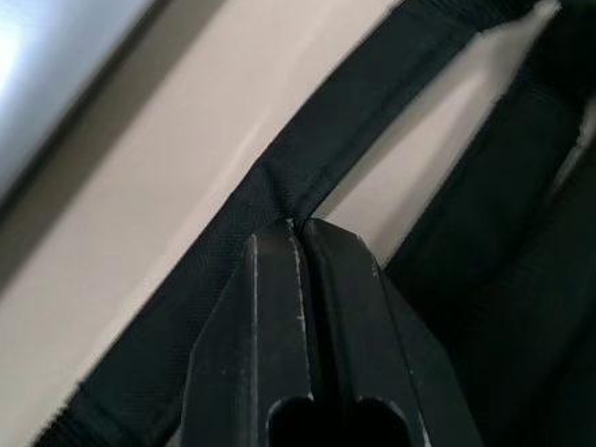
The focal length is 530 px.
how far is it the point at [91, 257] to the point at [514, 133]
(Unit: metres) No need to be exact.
Around 0.09 metres, point to point.
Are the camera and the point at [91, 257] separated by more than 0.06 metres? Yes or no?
yes
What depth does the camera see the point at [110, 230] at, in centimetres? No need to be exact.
That's 11 centimetres.
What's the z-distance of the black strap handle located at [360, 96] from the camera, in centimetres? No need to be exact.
10 centimetres.
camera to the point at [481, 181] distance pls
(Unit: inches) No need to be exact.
About 4 inches.
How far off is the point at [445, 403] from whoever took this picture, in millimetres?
About 63 millimetres.
